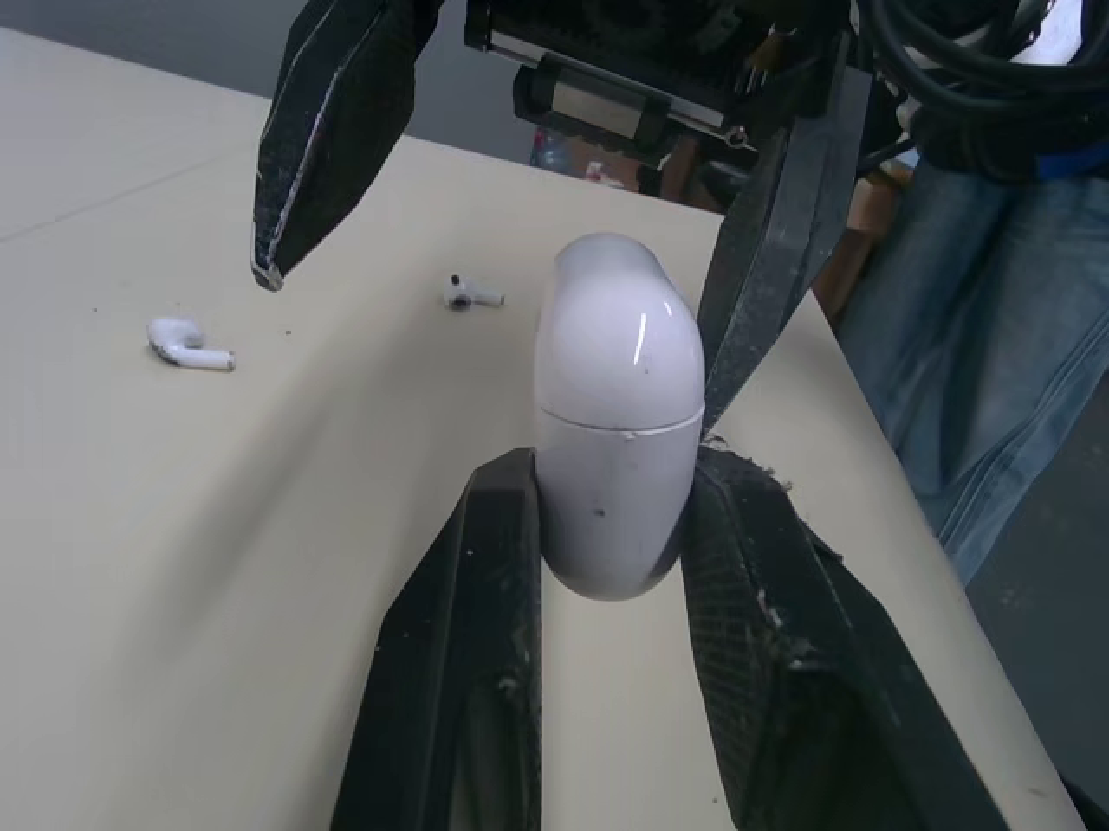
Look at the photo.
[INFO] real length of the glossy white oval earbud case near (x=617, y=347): 4.6 cm.
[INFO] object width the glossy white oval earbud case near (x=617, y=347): 1.9 cm.
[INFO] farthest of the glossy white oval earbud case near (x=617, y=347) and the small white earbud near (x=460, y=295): The small white earbud.
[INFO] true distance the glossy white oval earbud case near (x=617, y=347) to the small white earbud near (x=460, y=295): 24.5 cm.
